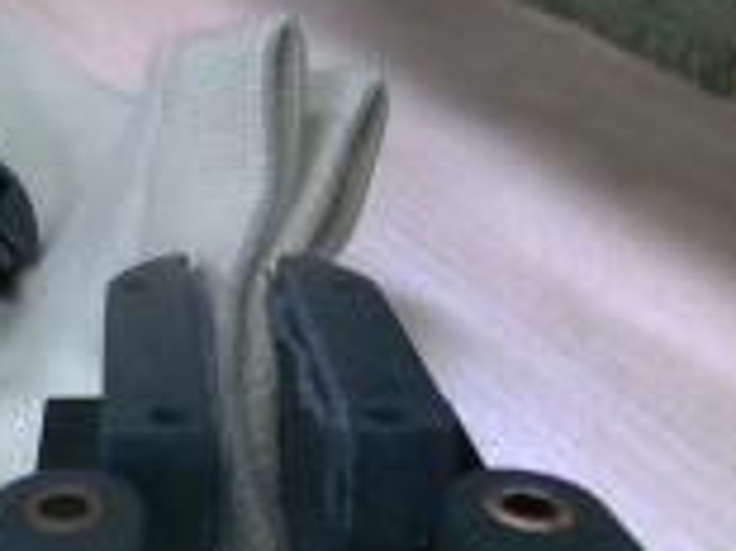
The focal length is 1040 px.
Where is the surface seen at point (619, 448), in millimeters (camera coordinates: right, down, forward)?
(30, 22, 140)

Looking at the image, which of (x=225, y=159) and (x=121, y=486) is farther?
(x=225, y=159)

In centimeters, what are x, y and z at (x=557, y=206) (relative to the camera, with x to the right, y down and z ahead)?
(2.6, -1.0, 15.9)

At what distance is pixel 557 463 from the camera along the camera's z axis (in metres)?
0.140

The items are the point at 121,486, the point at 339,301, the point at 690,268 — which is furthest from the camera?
the point at 690,268

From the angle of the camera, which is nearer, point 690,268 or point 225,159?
point 225,159

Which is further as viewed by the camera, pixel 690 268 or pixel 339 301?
pixel 690 268

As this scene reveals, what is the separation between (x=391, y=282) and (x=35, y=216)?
2.50 inches

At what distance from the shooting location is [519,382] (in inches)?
5.75

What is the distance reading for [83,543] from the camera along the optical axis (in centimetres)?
6.1

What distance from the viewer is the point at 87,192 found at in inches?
6.73

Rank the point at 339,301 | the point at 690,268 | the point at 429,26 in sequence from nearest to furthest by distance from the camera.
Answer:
the point at 339,301
the point at 690,268
the point at 429,26

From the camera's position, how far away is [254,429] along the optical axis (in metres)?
0.092

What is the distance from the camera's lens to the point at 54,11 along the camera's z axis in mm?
200

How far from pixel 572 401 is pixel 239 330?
0.062 m

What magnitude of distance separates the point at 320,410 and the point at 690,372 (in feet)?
0.255

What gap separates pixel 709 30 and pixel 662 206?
2.5 cm

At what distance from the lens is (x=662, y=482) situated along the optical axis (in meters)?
0.137

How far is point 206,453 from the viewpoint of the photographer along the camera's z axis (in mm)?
72

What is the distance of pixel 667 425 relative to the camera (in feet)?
0.461

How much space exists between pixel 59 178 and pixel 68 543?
126mm

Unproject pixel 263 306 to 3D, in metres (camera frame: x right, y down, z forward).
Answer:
(-0.010, 0.003, 0.096)
